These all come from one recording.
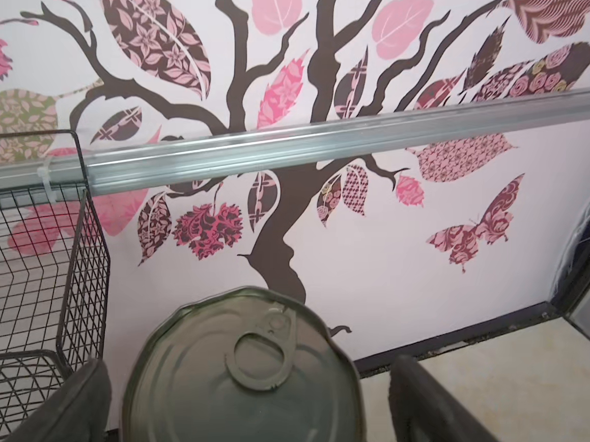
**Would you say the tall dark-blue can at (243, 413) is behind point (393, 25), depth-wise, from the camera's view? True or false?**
False.

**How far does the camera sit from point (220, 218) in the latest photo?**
0.405 metres.

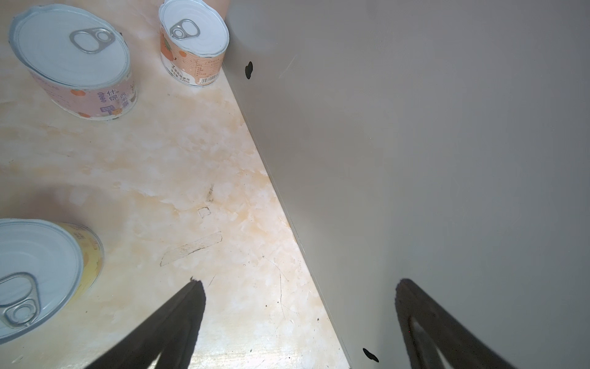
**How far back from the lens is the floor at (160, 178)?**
0.244 metres.

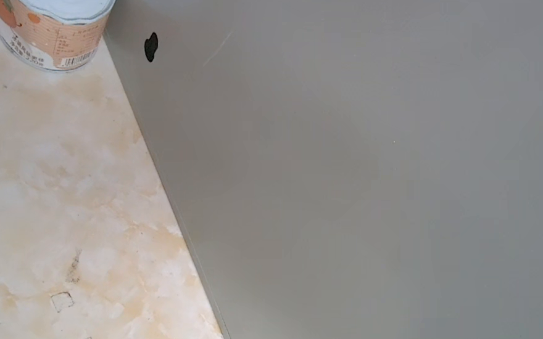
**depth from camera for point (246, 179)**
0.254 metres.

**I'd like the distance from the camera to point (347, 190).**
0.199 metres.

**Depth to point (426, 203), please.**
0.170 metres.

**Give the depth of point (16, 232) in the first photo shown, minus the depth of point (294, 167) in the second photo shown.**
0.047 metres.

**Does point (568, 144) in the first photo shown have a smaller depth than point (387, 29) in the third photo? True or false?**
False.

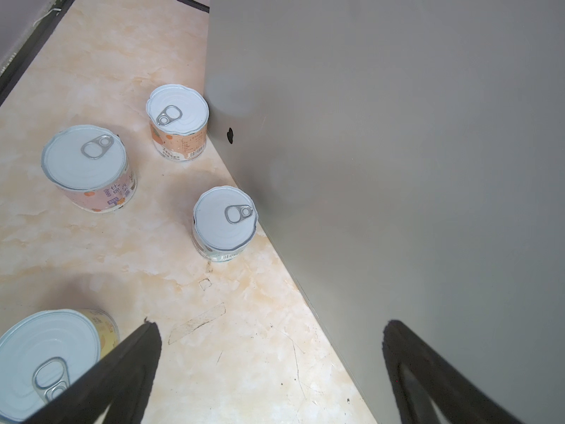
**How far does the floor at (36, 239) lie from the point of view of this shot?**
0.246 metres.

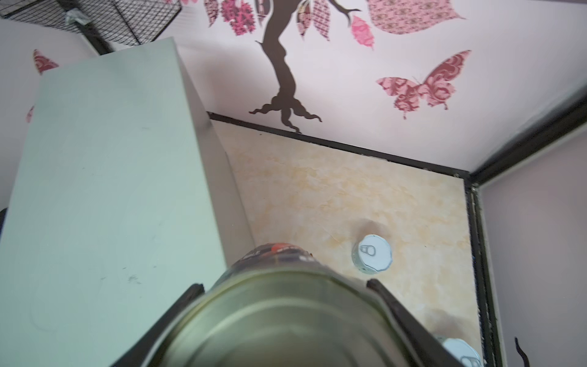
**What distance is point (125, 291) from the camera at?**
0.181 metres.

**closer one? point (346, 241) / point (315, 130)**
Point (346, 241).

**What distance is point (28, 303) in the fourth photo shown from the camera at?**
0.229 metres.

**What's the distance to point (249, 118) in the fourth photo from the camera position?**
0.245 metres.

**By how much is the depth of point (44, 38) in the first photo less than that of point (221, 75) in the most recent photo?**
0.409 metres.

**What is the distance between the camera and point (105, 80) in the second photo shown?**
0.188 metres.

